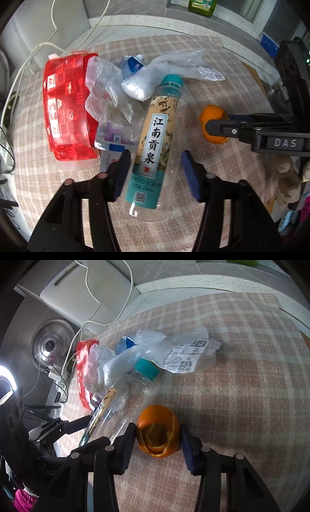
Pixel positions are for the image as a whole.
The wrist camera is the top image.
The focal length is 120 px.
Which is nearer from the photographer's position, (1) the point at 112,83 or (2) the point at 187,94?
(1) the point at 112,83

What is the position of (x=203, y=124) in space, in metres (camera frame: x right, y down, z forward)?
(0.059, 0.001, 0.141)

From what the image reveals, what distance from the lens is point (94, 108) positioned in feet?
0.40

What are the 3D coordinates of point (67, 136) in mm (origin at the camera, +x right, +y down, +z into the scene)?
(-117, 17, 127)

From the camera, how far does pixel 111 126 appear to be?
144 millimetres

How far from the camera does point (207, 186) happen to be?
6.9 cm

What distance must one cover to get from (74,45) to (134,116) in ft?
1.22

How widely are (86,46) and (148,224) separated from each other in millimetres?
447

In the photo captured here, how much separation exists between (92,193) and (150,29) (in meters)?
0.45

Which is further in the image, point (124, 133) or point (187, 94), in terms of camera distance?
point (187, 94)

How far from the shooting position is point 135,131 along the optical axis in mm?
157

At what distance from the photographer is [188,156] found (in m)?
0.11

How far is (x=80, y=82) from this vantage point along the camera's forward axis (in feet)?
0.40

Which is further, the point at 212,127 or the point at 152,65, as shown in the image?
the point at 152,65

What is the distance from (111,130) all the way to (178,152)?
0.301ft

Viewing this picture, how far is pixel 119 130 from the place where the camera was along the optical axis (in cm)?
14.9

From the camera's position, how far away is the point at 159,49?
25.1 centimetres
